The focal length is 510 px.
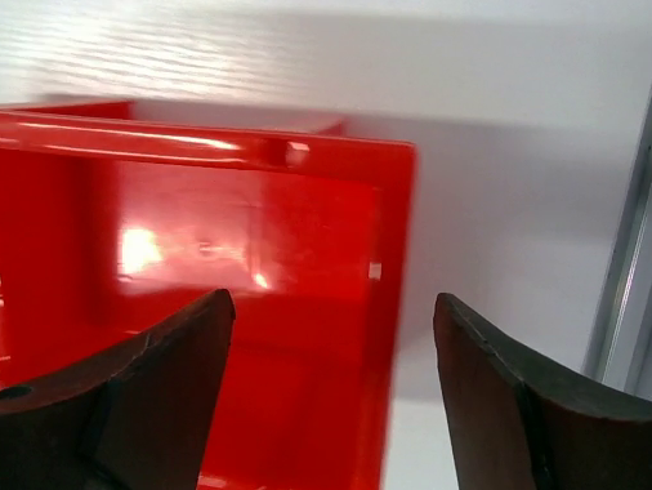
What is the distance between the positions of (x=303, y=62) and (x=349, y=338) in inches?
4.61

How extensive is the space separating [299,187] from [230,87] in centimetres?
4.8

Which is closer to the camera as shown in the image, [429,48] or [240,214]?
[429,48]

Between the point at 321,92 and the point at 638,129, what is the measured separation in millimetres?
118

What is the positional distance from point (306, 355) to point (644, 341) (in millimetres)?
148

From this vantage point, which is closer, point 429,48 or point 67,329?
point 429,48

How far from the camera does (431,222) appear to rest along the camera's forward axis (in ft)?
0.666

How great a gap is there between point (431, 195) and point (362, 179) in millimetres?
82

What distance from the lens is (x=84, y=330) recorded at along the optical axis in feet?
0.793

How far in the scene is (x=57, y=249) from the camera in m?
0.222

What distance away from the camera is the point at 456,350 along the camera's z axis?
0.114 metres

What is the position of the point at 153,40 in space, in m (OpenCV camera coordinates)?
(-0.068, -0.081, 0.202)

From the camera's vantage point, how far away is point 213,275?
0.754ft

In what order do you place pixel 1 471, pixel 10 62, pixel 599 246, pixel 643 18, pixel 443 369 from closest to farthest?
pixel 1 471 → pixel 443 369 → pixel 643 18 → pixel 599 246 → pixel 10 62

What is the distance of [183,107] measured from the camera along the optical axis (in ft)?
0.683

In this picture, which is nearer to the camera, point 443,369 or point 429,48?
point 443,369

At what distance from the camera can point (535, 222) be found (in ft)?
0.640

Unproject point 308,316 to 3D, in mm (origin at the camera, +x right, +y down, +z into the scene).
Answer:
(-8, 32, 226)

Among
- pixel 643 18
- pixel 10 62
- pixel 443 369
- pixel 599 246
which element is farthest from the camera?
pixel 10 62

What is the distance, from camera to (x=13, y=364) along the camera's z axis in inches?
8.29

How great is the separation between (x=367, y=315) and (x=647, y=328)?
148 mm

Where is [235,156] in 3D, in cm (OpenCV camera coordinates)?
(-2.3, -2.2, 13.0)

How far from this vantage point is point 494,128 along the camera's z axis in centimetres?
18.7
